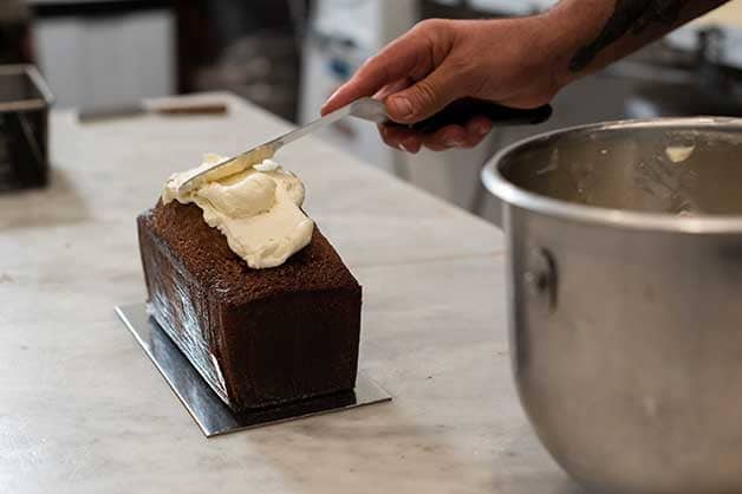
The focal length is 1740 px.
Measure how far the offset spatula at (381, 116) and the metal blade at (285, 138) are from each other. Use m. Reply in plain English.
The segment joining the offset spatula at (381, 116) and the metal blade at (285, 138) has a length of 0.10 metres.
Tell me how far it is between the black knife handle at (477, 110) and the metal tray at (208, 398). Use m. Reply in plain English.
As the crow flies, the black knife handle at (477, 110) to the metal tray at (208, 398) is 0.34 metres.
In this picture, how far from the camera is the rectangular loaf cake at (251, 311) in m? Reply in plain English.
Looking through the camera, the rectangular loaf cake at (251, 311) is about 1.16 metres away.
Determine the length of the black knife handle at (477, 110). Use m. Reply in plain English.
Based on the photo, the length of the black knife handle at (477, 110) is estimated at 0.13 metres.
